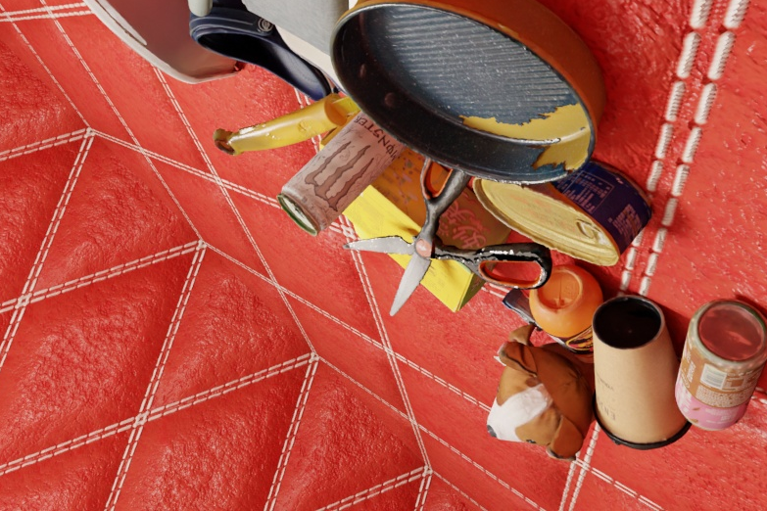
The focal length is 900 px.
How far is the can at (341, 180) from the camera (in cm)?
87.0
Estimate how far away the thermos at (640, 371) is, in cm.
81.1
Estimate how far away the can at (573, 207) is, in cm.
71.0
